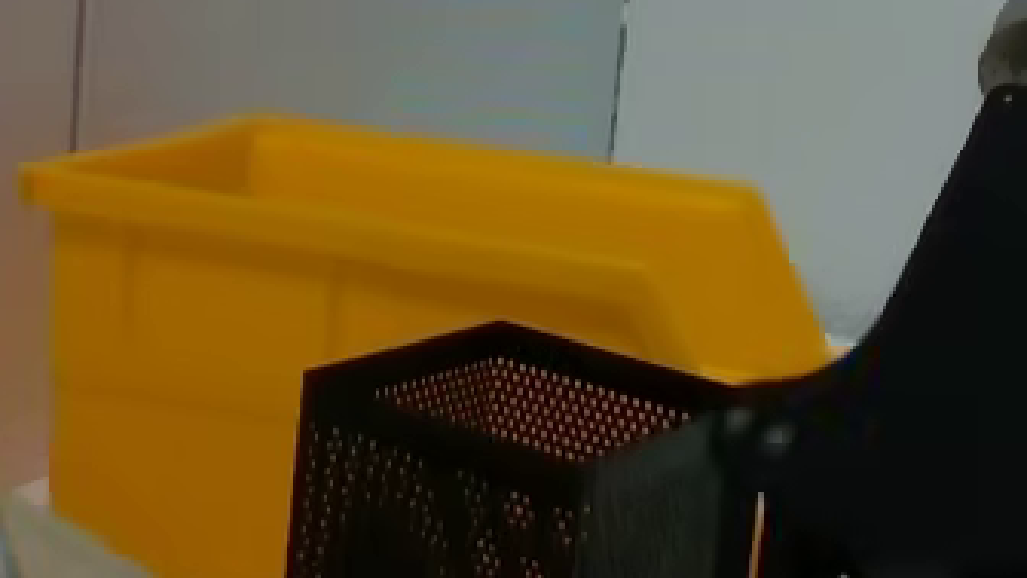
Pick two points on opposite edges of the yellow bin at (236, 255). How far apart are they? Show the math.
Real span ≈ 22.9 cm
Opposite edges: (55, 409), (788, 254)
Span in pixels = √((788 − 55)² + (409 − 254)²) = 749 px
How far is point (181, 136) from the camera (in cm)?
60.2
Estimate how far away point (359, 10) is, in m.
0.756
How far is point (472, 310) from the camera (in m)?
0.493
